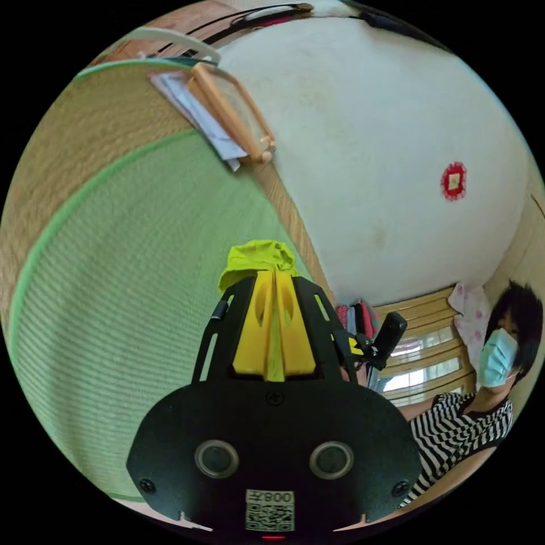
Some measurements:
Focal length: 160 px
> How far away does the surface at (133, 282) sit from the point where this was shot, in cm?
About 11.8 centimeters.
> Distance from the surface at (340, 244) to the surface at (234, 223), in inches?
They're about 31.7 inches apart.
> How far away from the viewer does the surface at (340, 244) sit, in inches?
Maybe 36.0 inches.
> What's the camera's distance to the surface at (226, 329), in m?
Maybe 0.077 meters.
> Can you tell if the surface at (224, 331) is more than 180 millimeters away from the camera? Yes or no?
no
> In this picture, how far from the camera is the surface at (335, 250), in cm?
95.4 centimeters.
